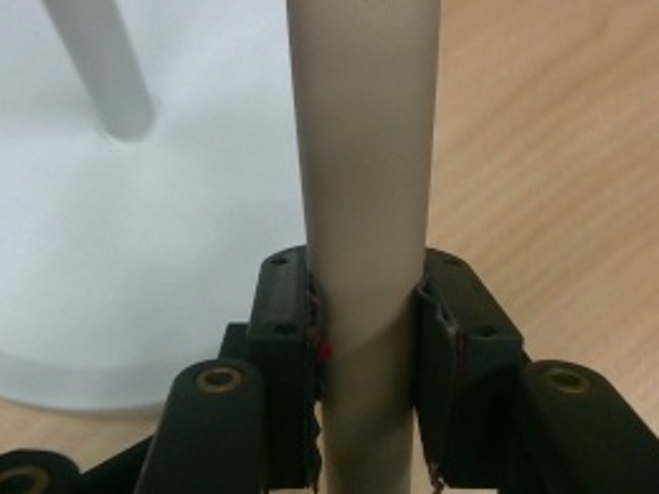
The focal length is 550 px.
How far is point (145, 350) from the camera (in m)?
0.173
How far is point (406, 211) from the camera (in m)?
0.079
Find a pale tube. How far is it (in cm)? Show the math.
Location: (110, 82)
Opposite edges: (72, 60), (126, 34)
Span in the image = √((126 − 72)² + (60 − 34)²) = 60 px
True span ≈ 1.8 cm
Distance = focal length × true span / span in the image = 550 × 1.8 / 60 = 16.5 cm
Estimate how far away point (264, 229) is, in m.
0.187
